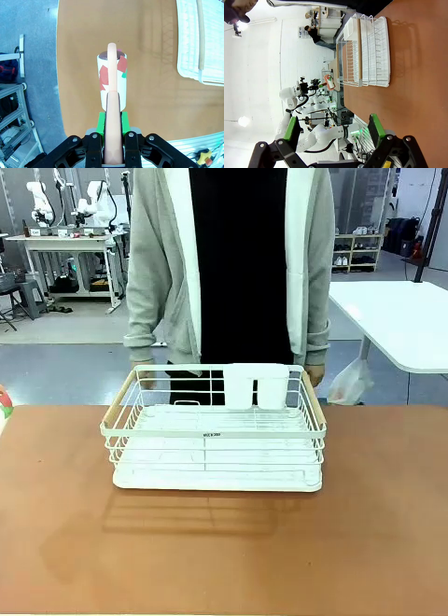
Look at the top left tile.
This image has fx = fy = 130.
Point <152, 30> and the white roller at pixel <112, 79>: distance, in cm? 27.1cm
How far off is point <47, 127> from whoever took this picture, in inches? It's about 51.4in away.
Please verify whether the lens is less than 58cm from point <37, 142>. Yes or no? no
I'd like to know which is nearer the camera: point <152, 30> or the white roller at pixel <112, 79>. The closer one is the white roller at pixel <112, 79>.
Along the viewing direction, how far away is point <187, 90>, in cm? Looks like 37.1cm.
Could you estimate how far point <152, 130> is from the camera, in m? 0.408m from the camera.
